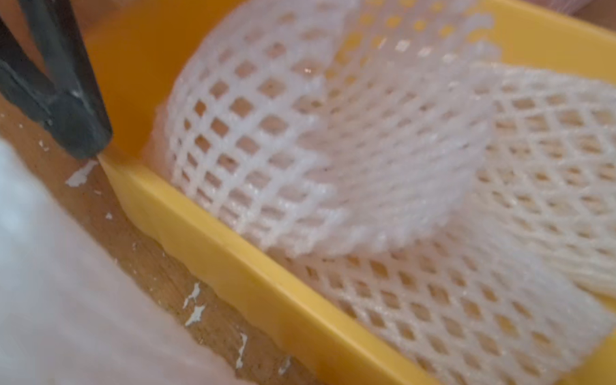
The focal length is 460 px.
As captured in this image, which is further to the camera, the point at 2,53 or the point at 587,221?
the point at 587,221

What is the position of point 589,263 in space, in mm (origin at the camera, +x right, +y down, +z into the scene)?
(101, 26, 184)

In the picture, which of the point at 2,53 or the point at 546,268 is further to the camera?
the point at 546,268

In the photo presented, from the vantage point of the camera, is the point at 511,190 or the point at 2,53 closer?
the point at 2,53

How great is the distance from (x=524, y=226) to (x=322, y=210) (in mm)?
97

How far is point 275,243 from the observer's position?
0.130m

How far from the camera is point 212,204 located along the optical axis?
0.132 metres

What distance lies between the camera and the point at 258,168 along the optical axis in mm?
125

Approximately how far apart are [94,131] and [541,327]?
152 mm

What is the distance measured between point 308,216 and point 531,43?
0.448 feet

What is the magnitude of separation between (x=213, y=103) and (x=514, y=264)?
118 mm

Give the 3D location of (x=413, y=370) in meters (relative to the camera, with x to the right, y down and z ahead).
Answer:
(0.023, 0.038, 0.105)

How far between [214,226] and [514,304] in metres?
0.103

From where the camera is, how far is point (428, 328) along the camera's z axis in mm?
140

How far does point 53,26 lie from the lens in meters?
0.127

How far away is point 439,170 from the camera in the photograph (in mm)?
158

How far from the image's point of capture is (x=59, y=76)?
5.15 inches

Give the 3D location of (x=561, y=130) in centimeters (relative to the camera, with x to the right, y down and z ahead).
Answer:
(9.0, -1.9, 18.8)

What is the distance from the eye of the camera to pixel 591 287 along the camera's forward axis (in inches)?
7.34

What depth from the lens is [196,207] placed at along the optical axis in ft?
0.423
